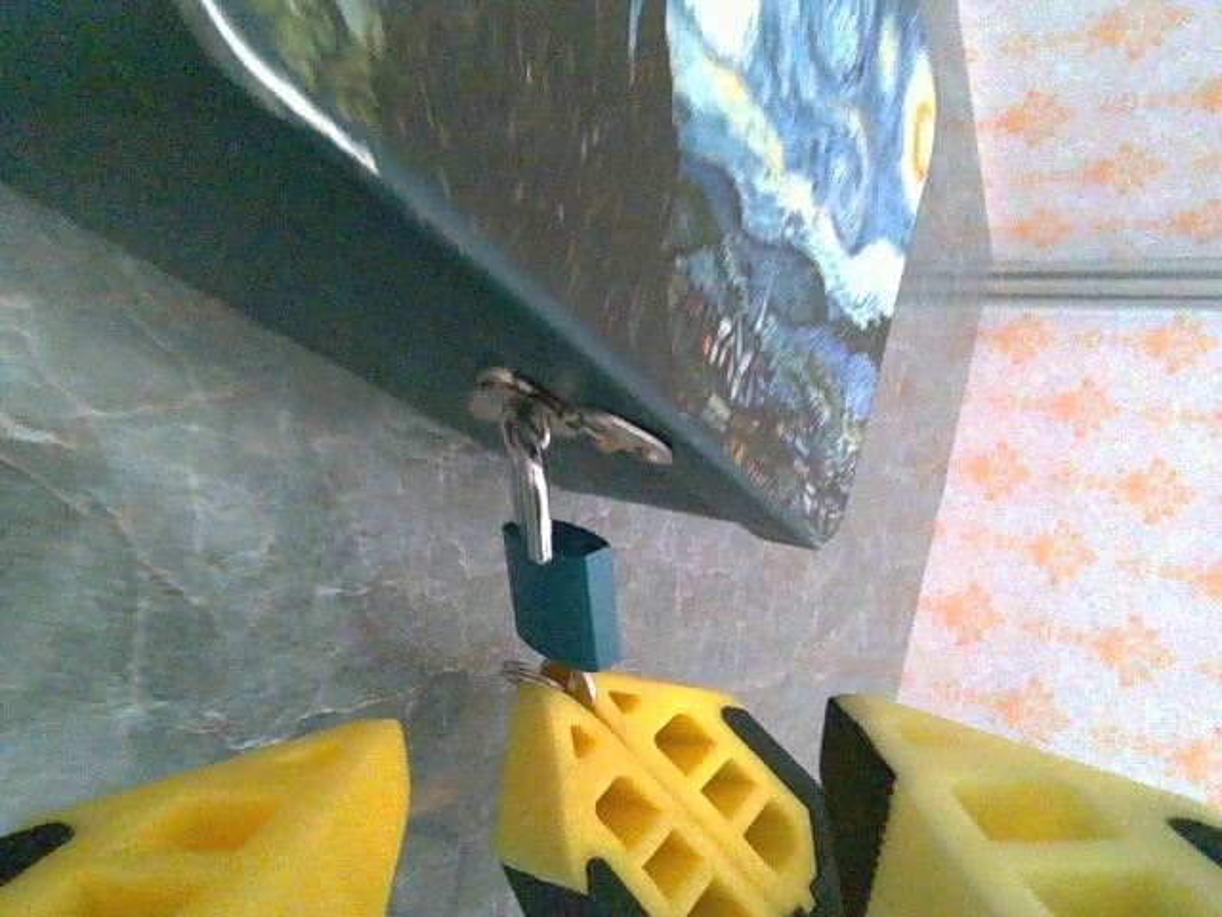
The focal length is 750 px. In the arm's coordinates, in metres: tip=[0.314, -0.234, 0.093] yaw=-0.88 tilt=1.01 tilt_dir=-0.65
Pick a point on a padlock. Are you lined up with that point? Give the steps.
Padlock: at (566, 619)
Where the gripper would land if lowered straight down: (243, 593)
Offset right in the image: about 0.032 m
Offset up in the image: about -0.006 m
Image right, in the arm's axes = (cos(yaw), sin(yaw)) = (cos(-0.88), sin(-0.88)) = (0.637, -0.771)
Image up, in the arm's axes = (-sin(yaw), cos(yaw)) = (0.771, 0.637)
Move = offset right * image right + offset up * image up = 0.032 * (0.637, -0.771) + (-0.006) * (0.771, 0.637) = (0.016, -0.028) m
New position = tip + move = (0.314, -0.234) + (0.016, -0.028) = (0.330, -0.262) m
Distance to move = sqrt(0.016^2 + (-0.028)^2) = 0.032 m
Lined up (within 0.02 m)? 0.032 >= 0.02, so no
